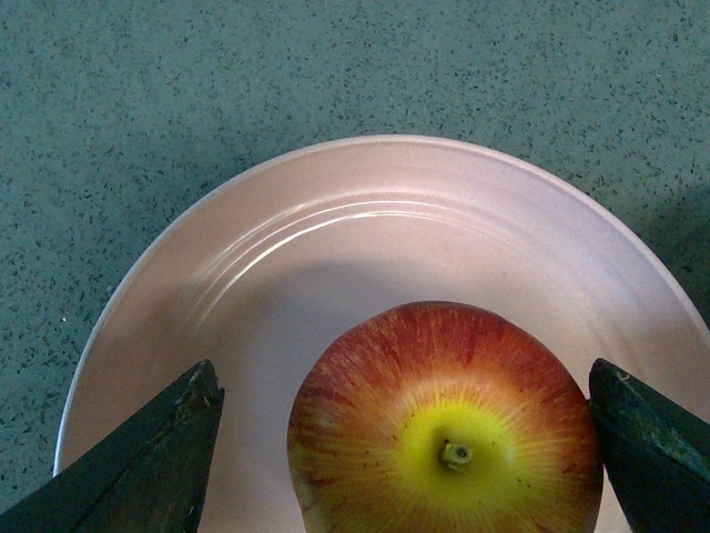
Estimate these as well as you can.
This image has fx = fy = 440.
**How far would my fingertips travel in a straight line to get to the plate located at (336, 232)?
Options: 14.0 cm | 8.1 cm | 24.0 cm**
8.1 cm

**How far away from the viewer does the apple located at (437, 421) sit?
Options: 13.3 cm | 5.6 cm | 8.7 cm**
8.7 cm

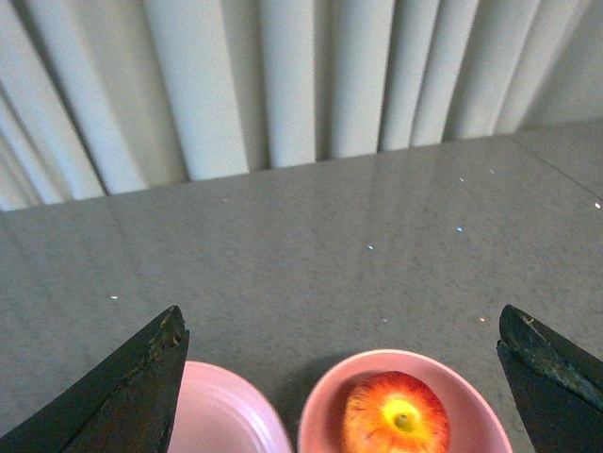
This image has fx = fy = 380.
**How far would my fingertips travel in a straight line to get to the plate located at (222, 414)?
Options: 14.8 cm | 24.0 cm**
24.0 cm

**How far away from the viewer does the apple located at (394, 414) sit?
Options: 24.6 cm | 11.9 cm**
24.6 cm

